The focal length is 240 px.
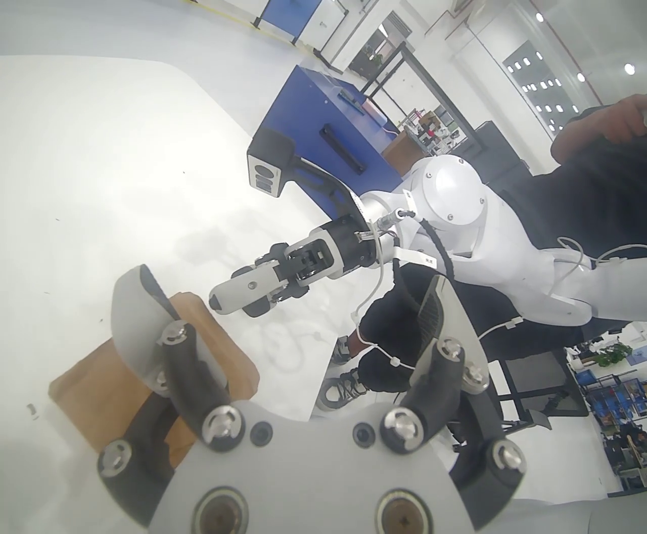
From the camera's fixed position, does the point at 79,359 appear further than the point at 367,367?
No

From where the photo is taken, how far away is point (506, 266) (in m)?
0.285

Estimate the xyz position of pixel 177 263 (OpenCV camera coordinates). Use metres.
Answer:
(-0.158, -0.004, 0.275)

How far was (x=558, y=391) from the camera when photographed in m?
1.222

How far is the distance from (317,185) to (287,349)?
0.204m

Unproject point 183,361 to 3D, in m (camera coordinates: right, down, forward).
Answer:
(-0.037, 0.027, 0.067)

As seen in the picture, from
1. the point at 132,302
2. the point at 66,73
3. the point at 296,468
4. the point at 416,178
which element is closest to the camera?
the point at 296,468

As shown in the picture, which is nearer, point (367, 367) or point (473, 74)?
point (367, 367)

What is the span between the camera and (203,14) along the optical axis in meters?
2.586

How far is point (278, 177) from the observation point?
0.219 m

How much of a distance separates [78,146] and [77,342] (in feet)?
0.777

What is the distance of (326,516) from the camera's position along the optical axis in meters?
0.045

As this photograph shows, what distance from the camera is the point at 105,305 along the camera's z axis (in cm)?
21.1

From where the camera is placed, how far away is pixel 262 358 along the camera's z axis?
0.924ft

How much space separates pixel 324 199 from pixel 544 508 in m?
0.633

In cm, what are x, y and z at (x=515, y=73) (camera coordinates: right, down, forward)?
(429.1, -412.9, 468.9)

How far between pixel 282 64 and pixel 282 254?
4324 mm

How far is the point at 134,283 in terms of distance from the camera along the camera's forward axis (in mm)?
83

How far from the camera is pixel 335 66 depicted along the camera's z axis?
4.895 meters

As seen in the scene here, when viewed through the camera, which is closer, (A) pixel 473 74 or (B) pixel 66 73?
(B) pixel 66 73

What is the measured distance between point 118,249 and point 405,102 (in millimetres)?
6764

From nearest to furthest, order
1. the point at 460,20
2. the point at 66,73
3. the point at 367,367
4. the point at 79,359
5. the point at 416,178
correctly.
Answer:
the point at 79,359 < the point at 416,178 < the point at 66,73 < the point at 367,367 < the point at 460,20

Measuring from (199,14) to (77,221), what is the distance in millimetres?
3768
